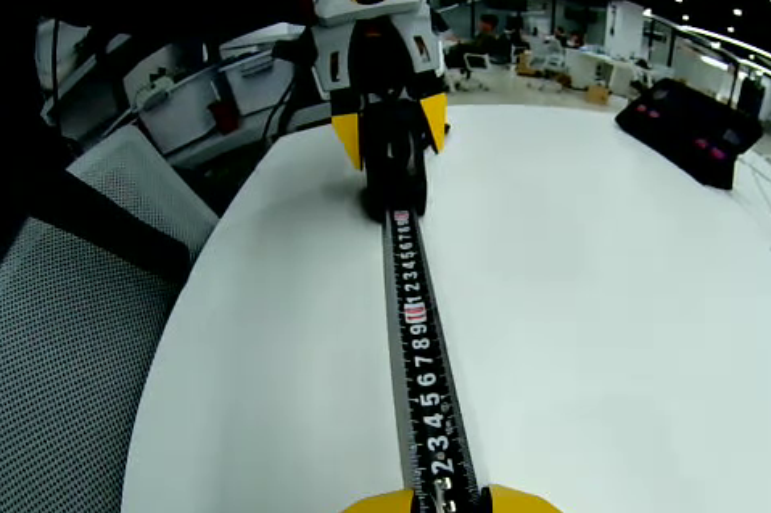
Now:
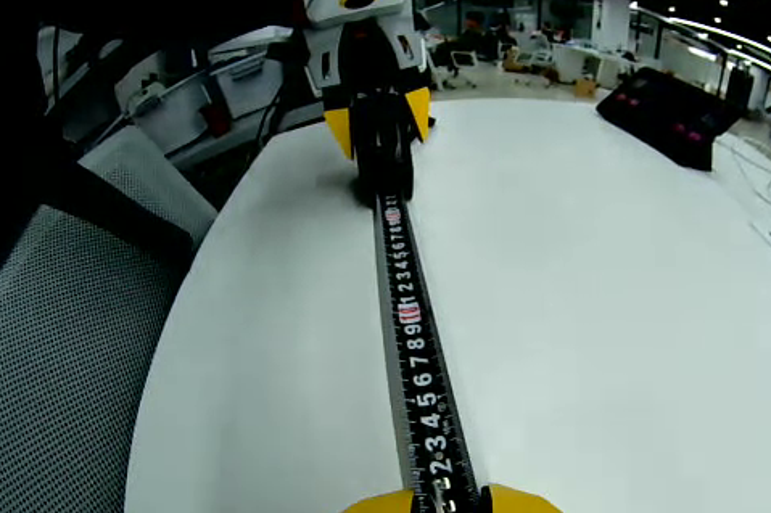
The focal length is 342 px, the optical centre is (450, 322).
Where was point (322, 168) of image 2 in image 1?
[328, 176]
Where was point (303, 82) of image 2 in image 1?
[310, 84]
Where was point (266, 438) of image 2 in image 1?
[263, 476]
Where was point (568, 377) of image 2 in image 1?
[588, 422]
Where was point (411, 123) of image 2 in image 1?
[425, 130]
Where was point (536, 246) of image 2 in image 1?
[556, 271]
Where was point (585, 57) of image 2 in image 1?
[597, 63]
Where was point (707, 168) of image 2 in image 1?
[728, 186]
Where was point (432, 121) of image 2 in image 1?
[447, 128]
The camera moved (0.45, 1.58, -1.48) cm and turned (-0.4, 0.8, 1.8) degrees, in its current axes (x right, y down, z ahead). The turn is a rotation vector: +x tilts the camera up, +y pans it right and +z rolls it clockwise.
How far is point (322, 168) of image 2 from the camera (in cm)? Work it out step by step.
Match in image 1: (328, 176)
Lens distortion: too large to triangulate
Depth by eye ~ 34.6 cm
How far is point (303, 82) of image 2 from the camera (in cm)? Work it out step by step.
Match in image 1: (310, 84)
Lens distortion: too large to triangulate
Depth by eye ~ 87.2 cm
